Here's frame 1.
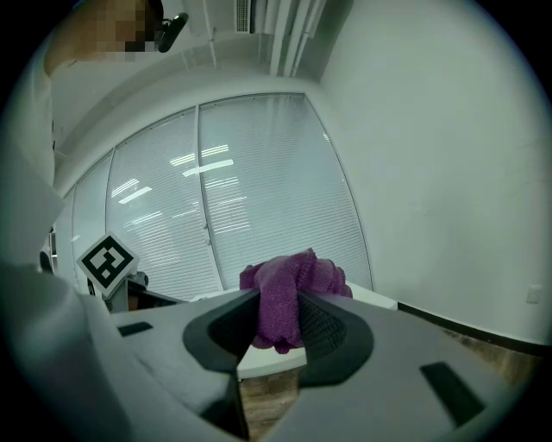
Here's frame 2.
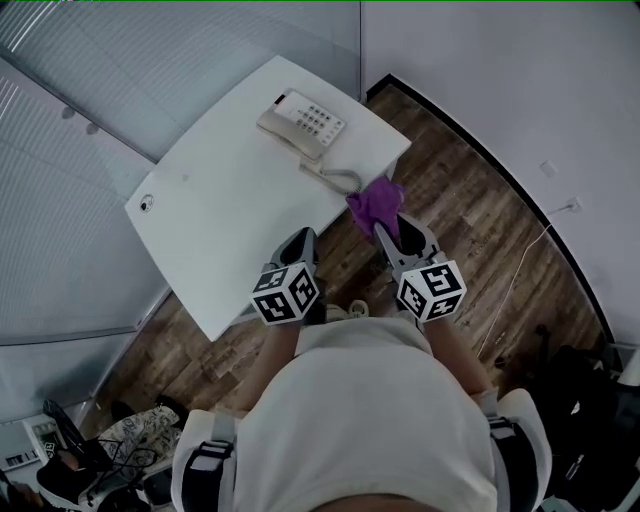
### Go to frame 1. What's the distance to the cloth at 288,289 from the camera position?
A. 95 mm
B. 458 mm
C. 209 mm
A

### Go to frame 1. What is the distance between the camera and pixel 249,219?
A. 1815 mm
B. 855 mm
B

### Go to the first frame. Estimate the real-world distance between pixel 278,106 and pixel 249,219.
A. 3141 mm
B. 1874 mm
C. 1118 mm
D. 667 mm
C

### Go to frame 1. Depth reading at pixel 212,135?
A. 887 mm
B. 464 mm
A

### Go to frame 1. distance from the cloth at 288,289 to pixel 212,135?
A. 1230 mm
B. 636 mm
A

